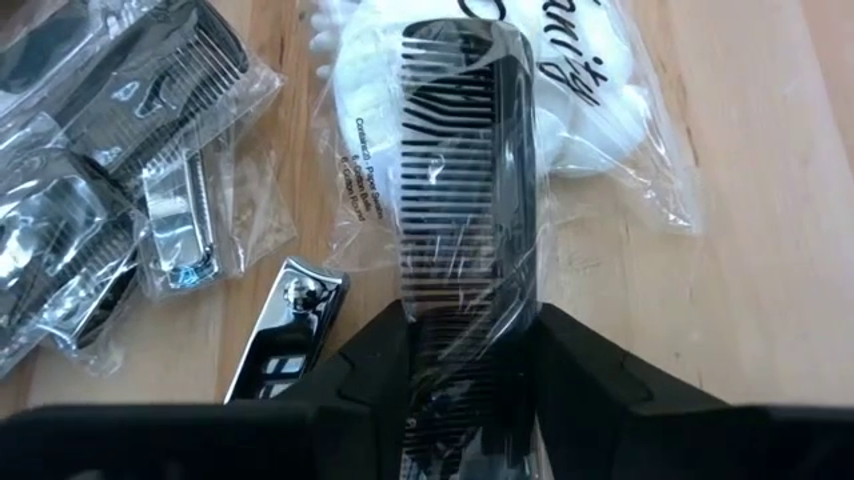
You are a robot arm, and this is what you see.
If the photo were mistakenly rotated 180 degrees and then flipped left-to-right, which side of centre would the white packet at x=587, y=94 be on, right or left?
right
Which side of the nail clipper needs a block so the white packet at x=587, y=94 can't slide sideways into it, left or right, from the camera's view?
right
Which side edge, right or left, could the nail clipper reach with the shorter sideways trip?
left
